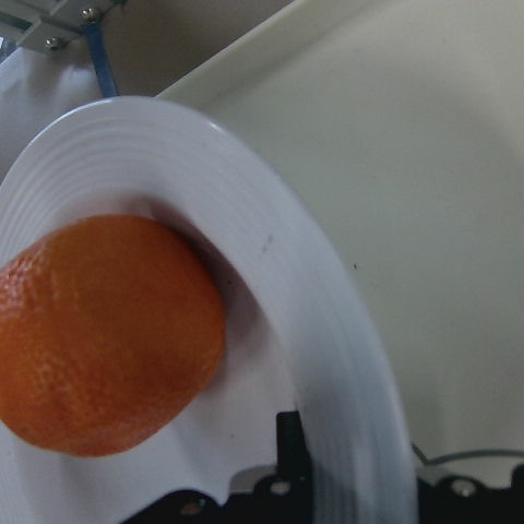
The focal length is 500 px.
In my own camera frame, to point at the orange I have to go up.
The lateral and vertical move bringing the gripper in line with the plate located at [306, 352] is 0.4 centimeters to the left and 4.2 centimeters up.
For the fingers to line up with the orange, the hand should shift 6.0 centimeters to the left.
